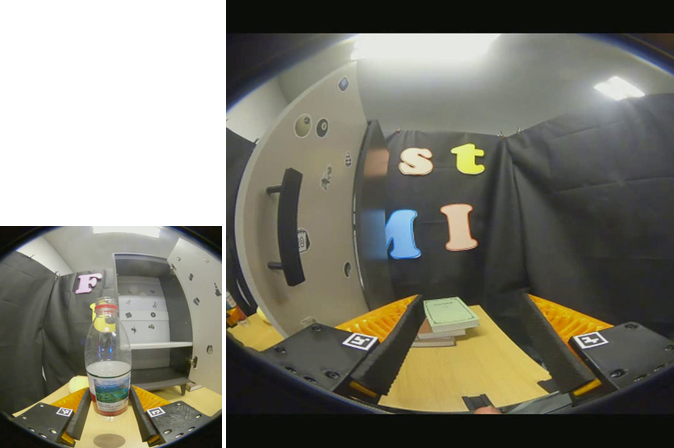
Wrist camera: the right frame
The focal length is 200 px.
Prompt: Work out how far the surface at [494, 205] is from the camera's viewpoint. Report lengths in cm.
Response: Close to 101 centimetres.

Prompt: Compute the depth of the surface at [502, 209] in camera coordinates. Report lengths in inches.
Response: Looks like 39 inches.

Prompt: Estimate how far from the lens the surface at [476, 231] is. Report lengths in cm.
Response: The surface at [476, 231] sits about 101 centimetres away.

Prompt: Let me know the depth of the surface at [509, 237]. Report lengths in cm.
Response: The camera is 97 centimetres from the surface at [509, 237].

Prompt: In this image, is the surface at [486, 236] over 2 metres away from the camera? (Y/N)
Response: N

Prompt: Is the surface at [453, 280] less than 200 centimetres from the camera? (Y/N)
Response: Y

